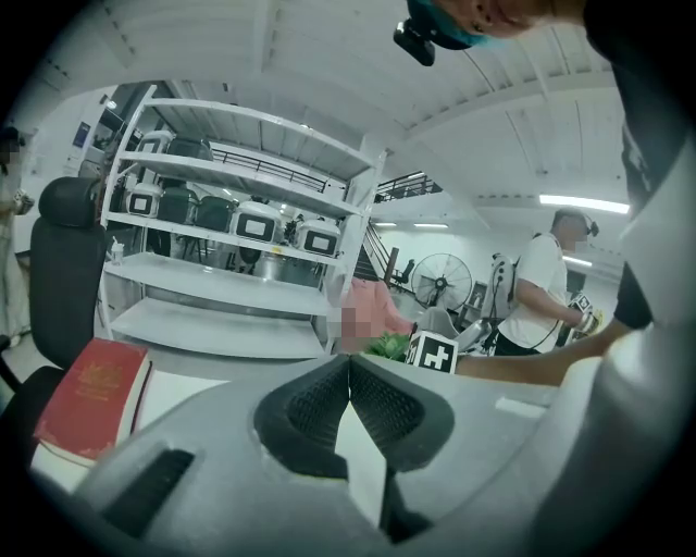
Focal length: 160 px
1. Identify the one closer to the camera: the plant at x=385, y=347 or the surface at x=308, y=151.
the plant at x=385, y=347
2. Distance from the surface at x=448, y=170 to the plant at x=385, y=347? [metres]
~3.09 m
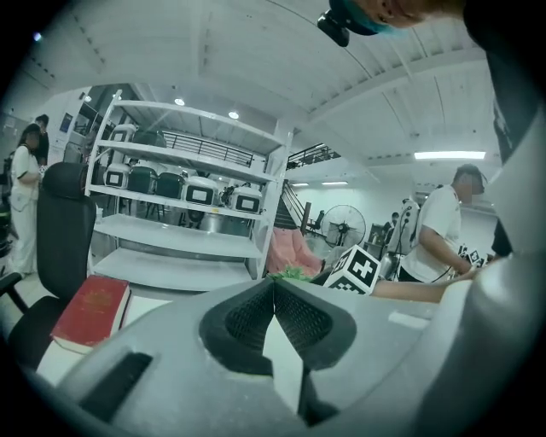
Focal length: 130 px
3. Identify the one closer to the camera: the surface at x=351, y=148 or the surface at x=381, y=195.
the surface at x=351, y=148
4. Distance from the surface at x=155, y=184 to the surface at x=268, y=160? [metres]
~1.46 m
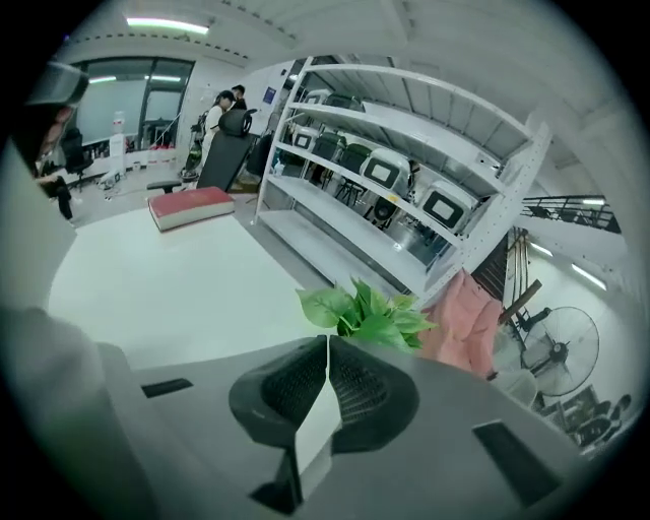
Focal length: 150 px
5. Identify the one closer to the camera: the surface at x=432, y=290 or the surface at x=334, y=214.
the surface at x=432, y=290
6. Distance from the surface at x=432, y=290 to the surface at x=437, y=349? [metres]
~0.40 m
